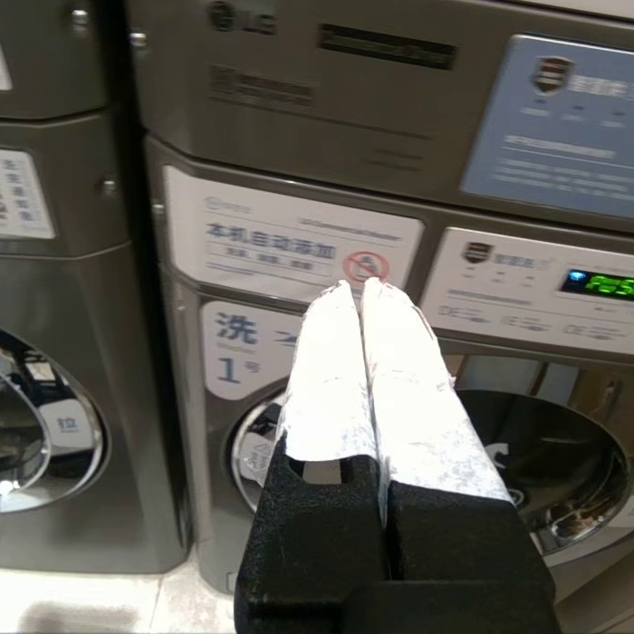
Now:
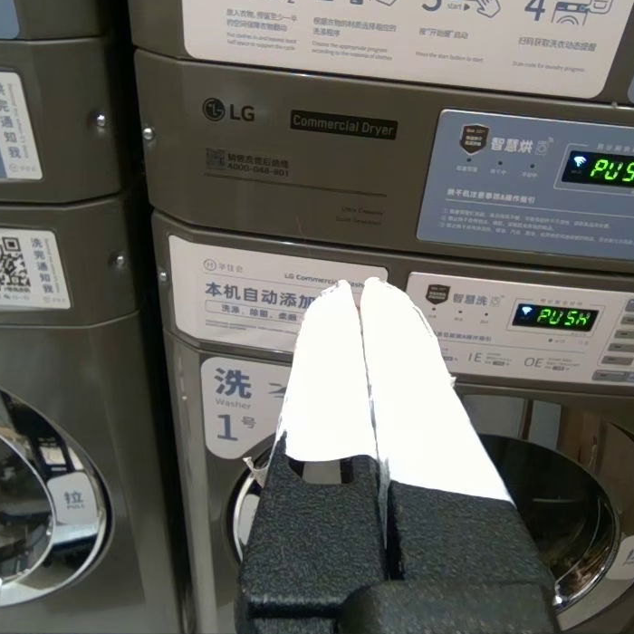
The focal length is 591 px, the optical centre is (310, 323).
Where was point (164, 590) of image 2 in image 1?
[162, 502]
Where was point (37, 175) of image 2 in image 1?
[4, 85]
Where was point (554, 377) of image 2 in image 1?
[595, 346]
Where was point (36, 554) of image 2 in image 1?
[33, 468]
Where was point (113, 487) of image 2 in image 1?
[108, 413]
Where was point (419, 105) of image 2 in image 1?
[487, 27]
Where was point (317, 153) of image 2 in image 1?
[349, 81]
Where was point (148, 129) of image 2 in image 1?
[138, 34]
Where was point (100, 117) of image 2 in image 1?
[79, 12]
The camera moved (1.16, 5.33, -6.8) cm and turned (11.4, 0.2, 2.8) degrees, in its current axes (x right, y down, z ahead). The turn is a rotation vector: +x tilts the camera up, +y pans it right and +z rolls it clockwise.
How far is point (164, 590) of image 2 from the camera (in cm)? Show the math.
Match in image 1: (162, 502)
Lens distortion: small
Corrected for the turn = (162, 502) rotated by (-11.4, -0.2, -2.8) degrees = (159, 649)
Shift in y = 649 - 590 = 59 px
Pixels from centre = 649 - 323 = 326 px
Depth = (focal length · move down - pixels from centre · move ahead) / shift = (591 · 5.33 - 326 · (-6.8)) / 59 = (3150.03 - (-2216.8)) / 59 = 5366.83 / 59 = 91.0 cm
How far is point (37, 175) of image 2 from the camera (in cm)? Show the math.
Match in image 1: (4, 85)
Lens distortion: small
Corrected for the turn = (4, 85) rotated by (-11.4, -0.2, -2.8) degrees = (10, 227)
Shift in y = 227 - 175 = 52 px
Pixels from centre = 227 - 323 = -96 px
Depth = (focal length · move down - pixels from centre · move ahead) / shift = (591 · 5.33 - (-96) · (-6.8)) / 52 = (3150.03 - 652.8) / 52 = 2497.23 / 52 = 48.0 cm
